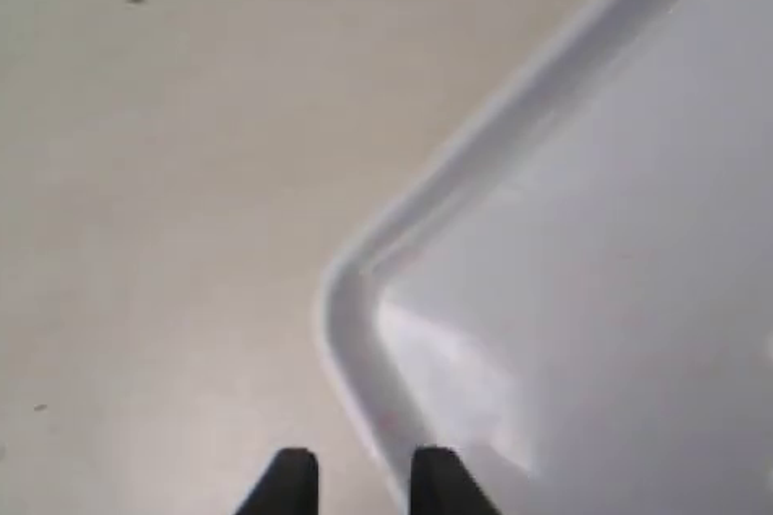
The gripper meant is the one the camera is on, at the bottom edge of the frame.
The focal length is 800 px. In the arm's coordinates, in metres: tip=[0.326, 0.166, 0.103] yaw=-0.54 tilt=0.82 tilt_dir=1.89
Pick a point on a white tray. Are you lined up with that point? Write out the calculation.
White tray: pixel (340, 286)
Going straight down, the gripper lands at: (646, 465)
Gap right in the picture ≈ -0.104 m
Gap up in the picture ≈ 0.057 m
Picture right, in the arm's axes = (cos(yaw), sin(yaw)) = (cos(-0.54), sin(-0.54)) = (0.858, -0.514)
Picture up, in the arm's axes = (-sin(yaw), cos(yaw)) = (0.514, 0.858)
Move = gap right · picture right + gap up · picture up = -0.104 · (0.858, -0.514) + 0.057 · (0.514, 0.858) = (-0.060, 0.102) m
New position = tip + move = (0.326, 0.166) + (-0.060, 0.102) = (0.266, 0.268) m
Length of the move = √((-0.060)² + 0.102²) = 0.118 m
Lined up (within 0.02 m)? 0.118 ≥ 0.02, so no
